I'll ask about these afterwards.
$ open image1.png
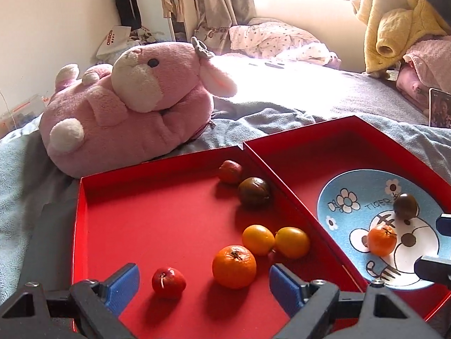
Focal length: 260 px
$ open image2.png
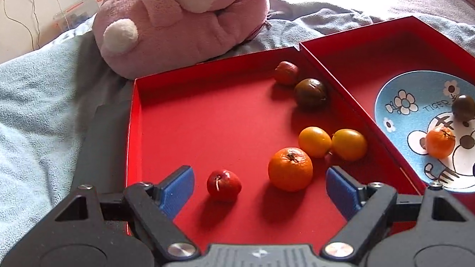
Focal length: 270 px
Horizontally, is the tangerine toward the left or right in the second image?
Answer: right
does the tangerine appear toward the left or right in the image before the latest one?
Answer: right
